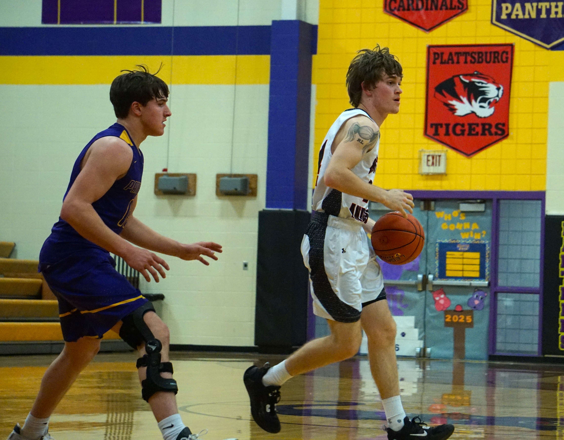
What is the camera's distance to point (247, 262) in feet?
68.6

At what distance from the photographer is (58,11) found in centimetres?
2241

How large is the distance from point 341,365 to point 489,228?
12.1 ft

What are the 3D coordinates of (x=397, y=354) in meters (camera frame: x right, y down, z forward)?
(1.60, 1.86, 20.09)

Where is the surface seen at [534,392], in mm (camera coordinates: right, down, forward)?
(2167, 1474, 12477)

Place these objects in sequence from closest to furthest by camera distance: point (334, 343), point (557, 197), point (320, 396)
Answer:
1. point (334, 343)
2. point (320, 396)
3. point (557, 197)

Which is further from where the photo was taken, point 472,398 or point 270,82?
point 270,82

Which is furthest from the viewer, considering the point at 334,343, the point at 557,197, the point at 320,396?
the point at 557,197

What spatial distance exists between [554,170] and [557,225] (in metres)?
0.77

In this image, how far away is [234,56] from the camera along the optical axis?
21.4 metres

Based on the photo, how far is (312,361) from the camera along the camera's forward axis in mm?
6871

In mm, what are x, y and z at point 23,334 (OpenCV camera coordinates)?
(-3062, 1357, 17250)

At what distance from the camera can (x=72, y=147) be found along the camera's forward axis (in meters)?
22.0

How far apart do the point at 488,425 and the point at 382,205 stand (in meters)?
12.7

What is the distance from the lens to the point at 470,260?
20.0m

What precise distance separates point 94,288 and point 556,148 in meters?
15.0

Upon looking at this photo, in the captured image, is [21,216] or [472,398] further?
[21,216]

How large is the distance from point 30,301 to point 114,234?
13.6 m

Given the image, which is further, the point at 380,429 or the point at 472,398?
the point at 472,398

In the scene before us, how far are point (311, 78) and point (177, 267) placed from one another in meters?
3.38

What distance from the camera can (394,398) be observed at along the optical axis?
256 inches

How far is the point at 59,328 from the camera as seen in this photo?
17.8 metres

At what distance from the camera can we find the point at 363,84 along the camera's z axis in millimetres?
7137
